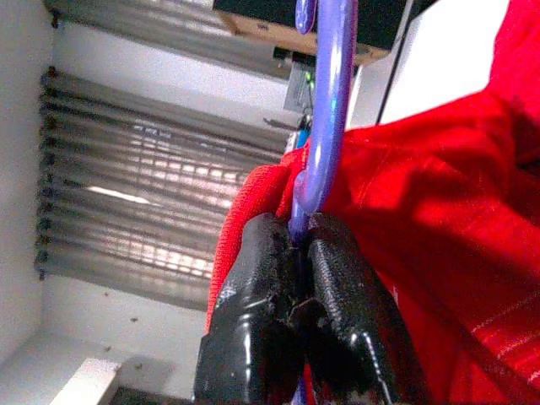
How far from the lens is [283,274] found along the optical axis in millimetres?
67

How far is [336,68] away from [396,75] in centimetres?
61.3

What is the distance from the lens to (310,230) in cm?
7.8

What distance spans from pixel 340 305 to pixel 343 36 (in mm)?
46

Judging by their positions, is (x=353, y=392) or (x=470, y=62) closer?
(x=353, y=392)

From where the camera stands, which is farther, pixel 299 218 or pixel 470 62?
pixel 470 62

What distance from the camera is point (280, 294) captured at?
0.062 meters

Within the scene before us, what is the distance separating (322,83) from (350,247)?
3.4 centimetres

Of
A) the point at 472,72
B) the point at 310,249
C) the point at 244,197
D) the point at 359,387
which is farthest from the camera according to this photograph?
the point at 472,72

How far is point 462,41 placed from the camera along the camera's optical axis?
0.365 m

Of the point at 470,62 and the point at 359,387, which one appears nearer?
the point at 359,387

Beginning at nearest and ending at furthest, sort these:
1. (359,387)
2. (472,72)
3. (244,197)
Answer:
(359,387)
(244,197)
(472,72)

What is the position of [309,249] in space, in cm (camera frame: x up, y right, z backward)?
(-1.1, 0.9, -7.7)

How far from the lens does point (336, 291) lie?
6.2 cm

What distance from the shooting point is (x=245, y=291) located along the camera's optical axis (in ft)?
0.206

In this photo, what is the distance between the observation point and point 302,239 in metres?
0.080

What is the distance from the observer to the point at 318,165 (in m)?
0.061

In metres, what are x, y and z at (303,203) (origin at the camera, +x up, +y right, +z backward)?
(0.000, 0.007, -0.068)

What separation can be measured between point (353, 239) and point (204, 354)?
0.039 m

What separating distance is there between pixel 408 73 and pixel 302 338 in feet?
1.819

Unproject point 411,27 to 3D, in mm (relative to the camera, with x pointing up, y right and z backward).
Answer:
(298, 242, -575)

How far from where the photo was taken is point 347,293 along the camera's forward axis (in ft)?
0.202

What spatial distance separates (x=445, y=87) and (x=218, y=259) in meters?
0.375
